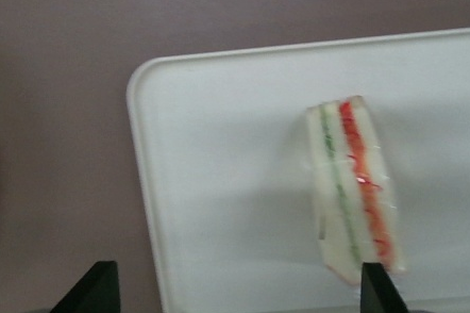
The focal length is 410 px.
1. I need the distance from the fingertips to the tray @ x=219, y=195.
About 210 millimetres
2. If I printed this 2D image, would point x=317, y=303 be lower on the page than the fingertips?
Yes
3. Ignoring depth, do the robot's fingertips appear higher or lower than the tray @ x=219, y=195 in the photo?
Lower
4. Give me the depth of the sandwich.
About 303 millimetres
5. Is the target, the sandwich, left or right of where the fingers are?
Right
